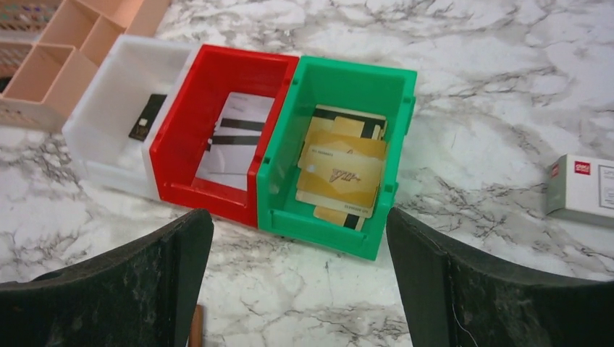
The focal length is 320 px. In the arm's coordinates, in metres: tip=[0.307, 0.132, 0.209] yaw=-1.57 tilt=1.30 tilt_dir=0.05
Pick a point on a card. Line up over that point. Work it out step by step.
Card: pixel (339, 173)
Going straight down, the gripper lands at: (334, 269)
Error right in the image ≈ 0.010 m
Error up in the image ≈ 0.100 m
Image right, in the arm's axes = (cos(yaw), sin(yaw)) = (cos(-1.57), sin(-1.57)) = (0.001, -1.000)
Image up, in the arm's axes = (-sin(yaw), cos(yaw)) = (1.000, 0.001)
Move = error right × image right + error up × image up = 0.010 × (0.001, -1.000) + 0.100 × (1.000, 0.001) = (0.100, -0.010) m
New position = tip + move = (0.307, 0.132) + (0.100, -0.010) = (0.407, 0.122) m
Length of the move = √(0.100² + (-0.010)²) = 0.100 m
Lined up to begin with (within 0.02 m)? 0.100 ≥ 0.02, so no
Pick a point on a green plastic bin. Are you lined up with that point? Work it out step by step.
Green plastic bin: pixel (367, 88)
Going straight down, the gripper lands at: (334, 269)
Error right in the image ≈ 0.046 m
Error up in the image ≈ 0.177 m
Image right, in the arm's axes = (cos(yaw), sin(yaw)) = (cos(-1.57), sin(-1.57)) = (0.001, -1.000)
Image up, in the arm's axes = (-sin(yaw), cos(yaw)) = (1.000, 0.001)
Move = error right × image right + error up × image up = 0.046 × (0.001, -1.000) + 0.177 × (1.000, 0.001) = (0.177, -0.046) m
New position = tip + move = (0.307, 0.132) + (0.177, -0.046) = (0.484, 0.086) m
Length of the move = √(0.177² + (-0.046)²) = 0.183 m
Lined up (within 0.02 m)? 0.183 ≥ 0.02, so no
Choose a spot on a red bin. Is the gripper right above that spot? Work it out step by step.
Red bin: pixel (229, 70)
Going straight down, the gripper lands at: (334, 269)
Error right in the image ≈ -0.112 m
Error up in the image ≈ 0.223 m
Image right, in the arm's axes = (cos(yaw), sin(yaw)) = (cos(-1.57), sin(-1.57)) = (0.001, -1.000)
Image up, in the arm's axes = (-sin(yaw), cos(yaw)) = (1.000, 0.001)
Move = error right × image right + error up × image up = -0.112 × (0.001, -1.000) + 0.223 × (1.000, 0.001) = (0.223, 0.112) m
New position = tip + move = (0.307, 0.132) + (0.223, 0.112) = (0.530, 0.244) m
Length of the move = √(0.223² + 0.112²) = 0.250 m
Lined up (within 0.02 m)? 0.250 ≥ 0.02, so no
